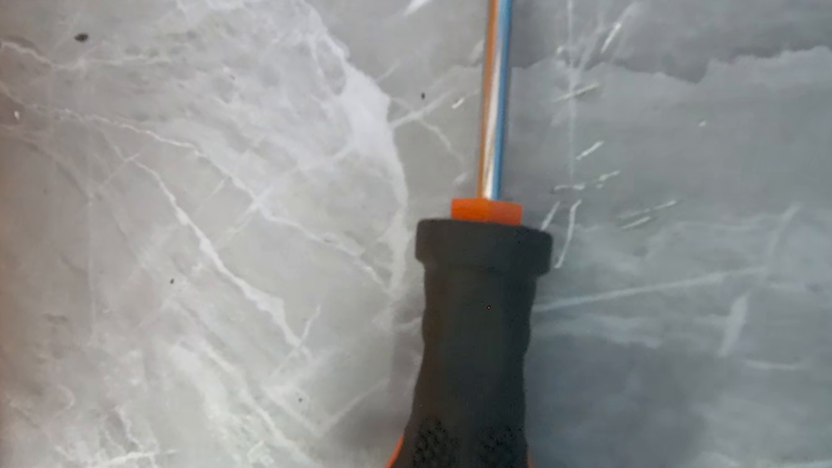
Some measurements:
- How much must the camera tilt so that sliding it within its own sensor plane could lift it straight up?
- 77°.
